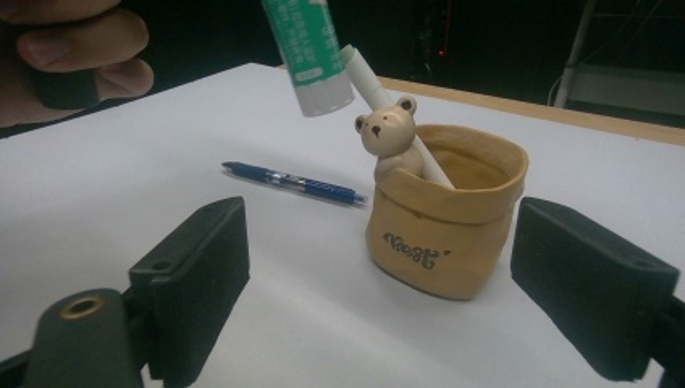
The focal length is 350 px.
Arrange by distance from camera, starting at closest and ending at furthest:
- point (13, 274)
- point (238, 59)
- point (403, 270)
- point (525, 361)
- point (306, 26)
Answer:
point (306, 26) → point (525, 361) → point (403, 270) → point (13, 274) → point (238, 59)

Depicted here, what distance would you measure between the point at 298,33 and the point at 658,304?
13.5 cm

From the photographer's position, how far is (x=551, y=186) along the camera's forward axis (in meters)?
0.286

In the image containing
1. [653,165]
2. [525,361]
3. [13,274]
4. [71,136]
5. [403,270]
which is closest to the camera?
[525,361]

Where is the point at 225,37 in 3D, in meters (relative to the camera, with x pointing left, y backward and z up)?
(0.386, -1.145, 0.510)

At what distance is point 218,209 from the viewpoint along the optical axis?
87mm

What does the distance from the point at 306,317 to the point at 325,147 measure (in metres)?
0.206

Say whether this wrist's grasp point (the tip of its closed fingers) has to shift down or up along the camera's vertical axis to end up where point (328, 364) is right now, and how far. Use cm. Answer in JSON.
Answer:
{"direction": "down", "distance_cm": 7.8}

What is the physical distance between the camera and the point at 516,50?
5.318 ft

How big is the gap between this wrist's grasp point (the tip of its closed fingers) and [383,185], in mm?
76

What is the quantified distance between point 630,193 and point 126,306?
33.9cm

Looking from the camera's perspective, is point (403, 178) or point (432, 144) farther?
point (432, 144)

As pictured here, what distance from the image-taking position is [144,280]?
0.201 feet

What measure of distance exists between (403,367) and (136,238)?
212mm

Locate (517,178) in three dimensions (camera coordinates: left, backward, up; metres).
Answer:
(-0.081, -0.162, 0.007)

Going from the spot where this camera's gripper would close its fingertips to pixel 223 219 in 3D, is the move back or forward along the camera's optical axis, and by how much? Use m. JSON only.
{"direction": "back", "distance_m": 0.030}

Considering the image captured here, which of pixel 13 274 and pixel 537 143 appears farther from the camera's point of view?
pixel 537 143

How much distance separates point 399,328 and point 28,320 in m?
0.215

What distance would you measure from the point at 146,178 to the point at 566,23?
167.1 centimetres

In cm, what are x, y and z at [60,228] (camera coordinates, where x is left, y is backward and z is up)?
(22.4, -27.6, -2.8)

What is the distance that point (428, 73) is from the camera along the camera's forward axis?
190.5cm

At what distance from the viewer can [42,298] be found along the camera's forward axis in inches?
8.60

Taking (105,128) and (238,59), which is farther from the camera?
(238,59)

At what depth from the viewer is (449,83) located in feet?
6.586

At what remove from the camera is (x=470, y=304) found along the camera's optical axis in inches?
7.80

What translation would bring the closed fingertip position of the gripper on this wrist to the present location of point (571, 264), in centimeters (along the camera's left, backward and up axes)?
(-4.1, 3.6, -0.9)

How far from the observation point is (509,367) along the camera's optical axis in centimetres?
16.7
